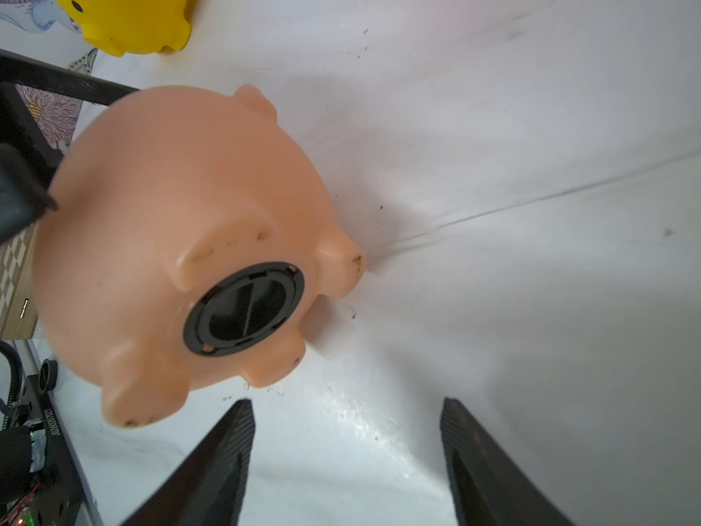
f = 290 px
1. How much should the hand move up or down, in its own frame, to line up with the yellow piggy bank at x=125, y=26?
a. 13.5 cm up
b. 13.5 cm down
a
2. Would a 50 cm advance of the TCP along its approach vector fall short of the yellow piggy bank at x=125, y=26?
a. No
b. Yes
a
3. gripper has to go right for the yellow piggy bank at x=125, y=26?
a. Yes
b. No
b
